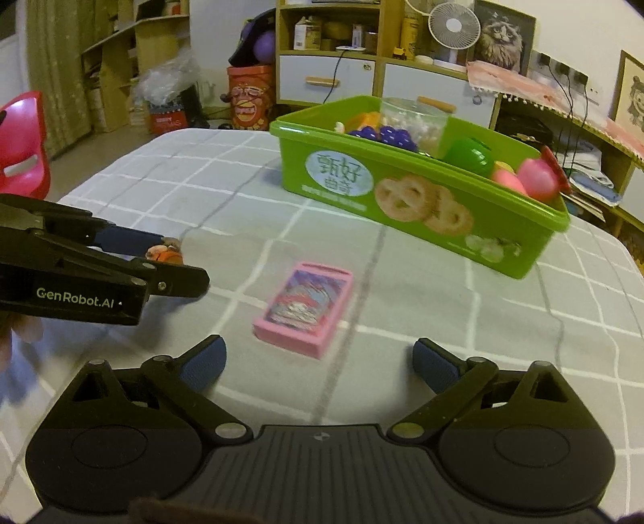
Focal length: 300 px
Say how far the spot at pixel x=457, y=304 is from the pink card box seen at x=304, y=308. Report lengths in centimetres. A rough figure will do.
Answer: 10 centimetres
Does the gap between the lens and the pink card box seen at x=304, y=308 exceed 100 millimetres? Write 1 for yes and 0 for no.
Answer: 1
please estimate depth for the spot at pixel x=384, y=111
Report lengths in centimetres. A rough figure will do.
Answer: 26 centimetres
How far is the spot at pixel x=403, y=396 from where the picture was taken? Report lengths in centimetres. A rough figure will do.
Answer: 13 centimetres
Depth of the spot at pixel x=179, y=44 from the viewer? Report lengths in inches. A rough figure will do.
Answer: 50 inches
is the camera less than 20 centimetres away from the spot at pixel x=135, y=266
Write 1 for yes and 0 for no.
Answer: 1
